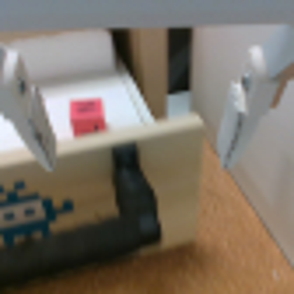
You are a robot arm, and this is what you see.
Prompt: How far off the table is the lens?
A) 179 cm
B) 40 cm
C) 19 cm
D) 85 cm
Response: B) 40 cm

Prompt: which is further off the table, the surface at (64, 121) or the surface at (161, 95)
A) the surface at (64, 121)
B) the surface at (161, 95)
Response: A) the surface at (64, 121)

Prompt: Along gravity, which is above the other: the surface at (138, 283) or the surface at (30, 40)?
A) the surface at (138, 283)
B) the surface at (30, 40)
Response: B) the surface at (30, 40)

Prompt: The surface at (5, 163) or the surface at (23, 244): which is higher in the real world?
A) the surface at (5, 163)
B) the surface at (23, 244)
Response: A) the surface at (5, 163)

